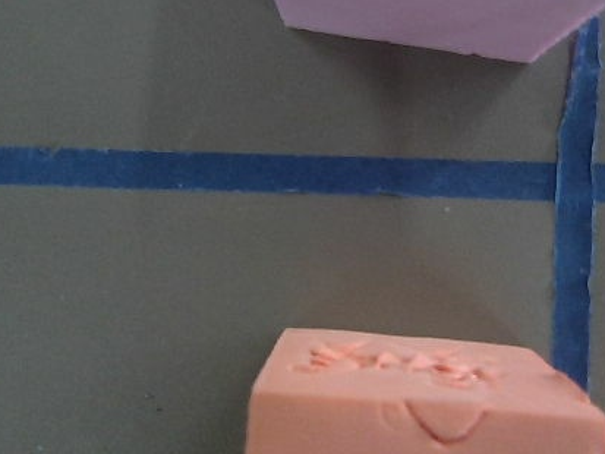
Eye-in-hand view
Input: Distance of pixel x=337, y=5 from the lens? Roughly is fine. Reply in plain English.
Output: Roughly 142mm.
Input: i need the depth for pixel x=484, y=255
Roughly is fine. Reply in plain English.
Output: Looks like 170mm.
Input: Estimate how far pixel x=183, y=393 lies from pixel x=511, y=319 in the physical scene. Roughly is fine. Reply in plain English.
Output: Roughly 85mm in a straight line.
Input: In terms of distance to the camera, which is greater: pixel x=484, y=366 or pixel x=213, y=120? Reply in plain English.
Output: The farther one is pixel x=213, y=120.
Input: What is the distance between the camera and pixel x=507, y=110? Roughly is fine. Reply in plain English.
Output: Its depth is about 168mm.
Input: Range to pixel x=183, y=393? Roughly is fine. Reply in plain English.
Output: Its depth is about 177mm.
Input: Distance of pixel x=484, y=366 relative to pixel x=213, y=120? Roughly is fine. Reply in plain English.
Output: Just about 89mm.
